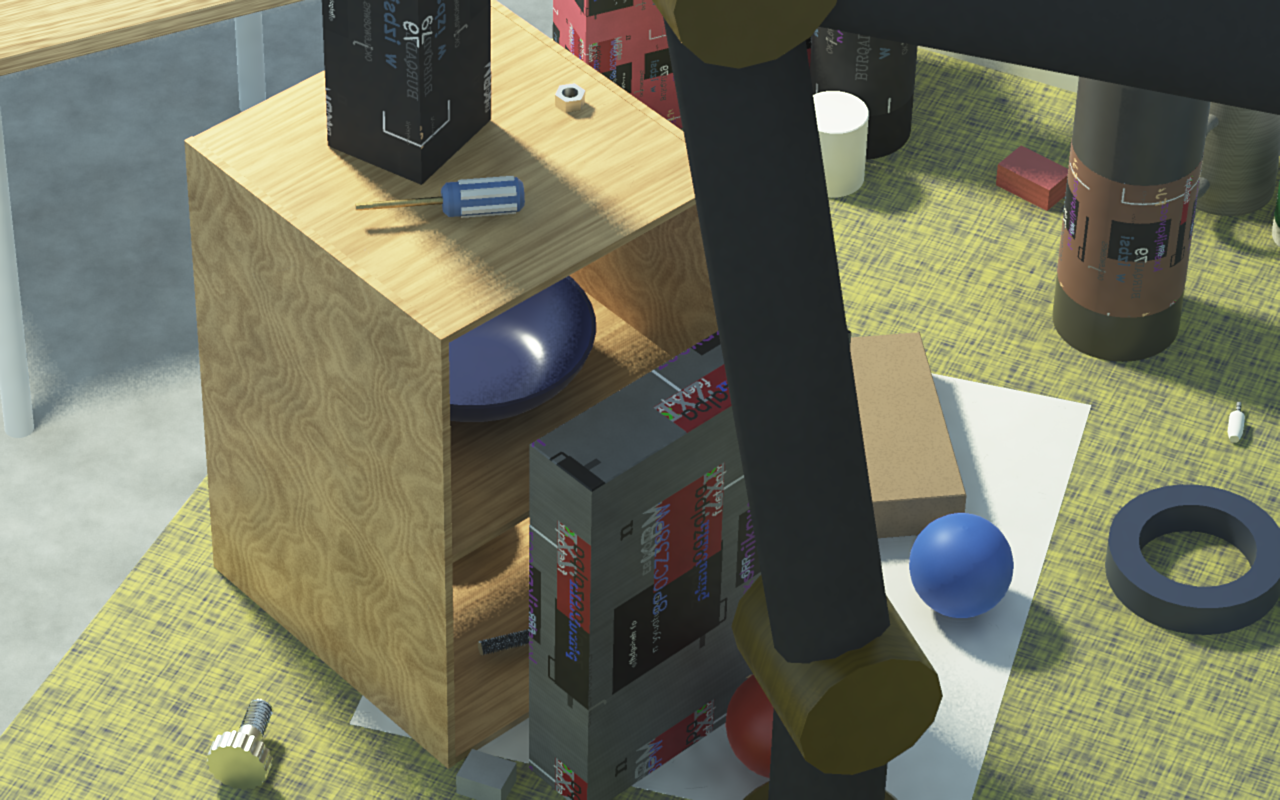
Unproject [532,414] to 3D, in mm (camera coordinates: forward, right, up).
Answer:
(2554, -65, -9)

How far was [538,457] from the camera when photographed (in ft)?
7.859

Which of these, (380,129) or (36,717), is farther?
(36,717)

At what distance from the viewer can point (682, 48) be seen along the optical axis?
2.031m

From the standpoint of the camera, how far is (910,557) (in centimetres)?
266.7

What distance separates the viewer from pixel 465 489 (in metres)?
2.504

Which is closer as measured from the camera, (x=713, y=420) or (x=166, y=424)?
(x=713, y=420)

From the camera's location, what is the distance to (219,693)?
2621mm

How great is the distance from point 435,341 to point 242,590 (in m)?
0.399

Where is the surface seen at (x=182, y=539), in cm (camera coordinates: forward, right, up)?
(272.3, -29.7, -9.1)

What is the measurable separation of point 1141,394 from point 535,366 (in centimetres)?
48.5

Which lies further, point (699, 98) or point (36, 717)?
point (36, 717)

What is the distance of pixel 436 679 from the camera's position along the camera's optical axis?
2.534m

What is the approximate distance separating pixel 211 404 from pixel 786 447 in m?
0.514

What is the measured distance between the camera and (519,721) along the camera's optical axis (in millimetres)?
2605

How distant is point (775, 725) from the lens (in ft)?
7.942

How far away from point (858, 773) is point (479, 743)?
0.934ft
